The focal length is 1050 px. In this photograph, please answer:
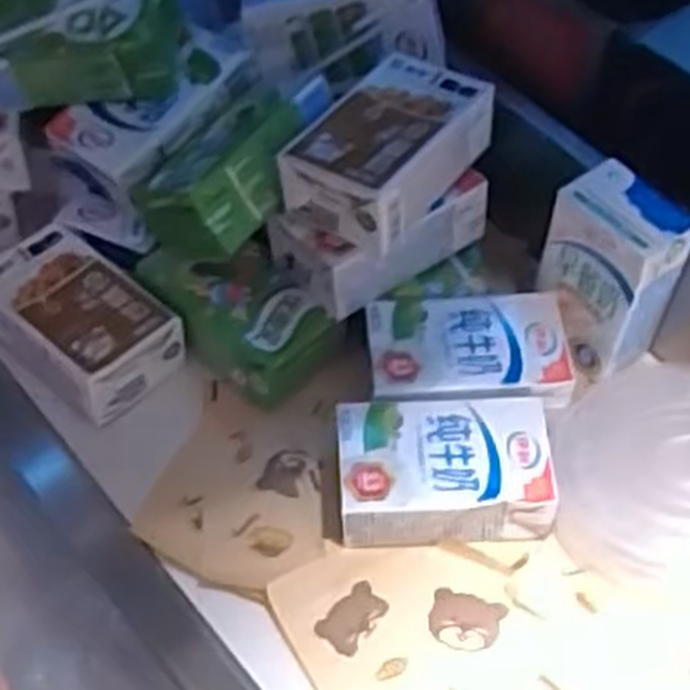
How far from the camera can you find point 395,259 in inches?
22.44

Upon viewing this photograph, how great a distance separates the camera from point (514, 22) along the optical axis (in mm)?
674

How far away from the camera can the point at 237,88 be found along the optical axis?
24.42 inches

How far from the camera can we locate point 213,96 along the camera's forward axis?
1.999 feet

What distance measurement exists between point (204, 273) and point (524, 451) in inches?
8.32

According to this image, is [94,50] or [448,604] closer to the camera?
[448,604]

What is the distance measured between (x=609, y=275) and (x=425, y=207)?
0.339 feet

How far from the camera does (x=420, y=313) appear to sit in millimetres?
588

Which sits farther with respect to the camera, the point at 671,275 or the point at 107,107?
the point at 107,107

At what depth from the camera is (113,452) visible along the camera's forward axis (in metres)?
0.574

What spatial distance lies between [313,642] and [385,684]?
4.1 centimetres

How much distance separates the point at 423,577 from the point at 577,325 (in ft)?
0.557

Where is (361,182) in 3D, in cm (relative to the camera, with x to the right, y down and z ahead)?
(0.8, -7.9, 53.1)

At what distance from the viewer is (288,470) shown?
0.568 m

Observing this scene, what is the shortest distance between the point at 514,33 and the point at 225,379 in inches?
11.21

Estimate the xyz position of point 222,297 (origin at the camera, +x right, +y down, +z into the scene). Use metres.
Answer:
(-0.069, -0.026, 0.598)

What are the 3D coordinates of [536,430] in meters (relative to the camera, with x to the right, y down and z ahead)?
(0.098, 0.044, 0.536)

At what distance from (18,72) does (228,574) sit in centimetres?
29.5

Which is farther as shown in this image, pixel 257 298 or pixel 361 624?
pixel 257 298

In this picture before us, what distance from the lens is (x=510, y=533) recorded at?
536 millimetres

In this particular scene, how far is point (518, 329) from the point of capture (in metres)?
0.581
